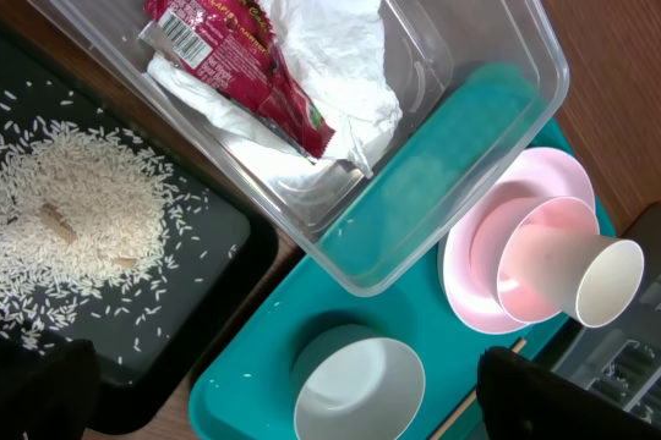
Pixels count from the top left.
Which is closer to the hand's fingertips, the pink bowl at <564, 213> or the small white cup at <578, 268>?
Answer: the small white cup
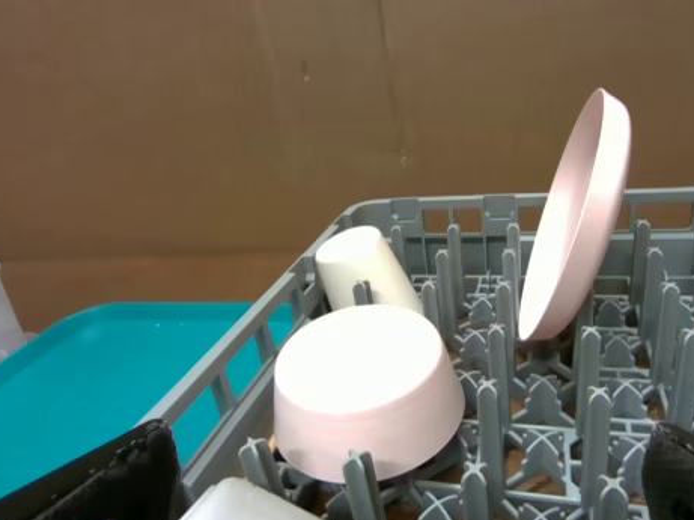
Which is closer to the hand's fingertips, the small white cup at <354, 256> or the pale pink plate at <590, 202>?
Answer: the pale pink plate
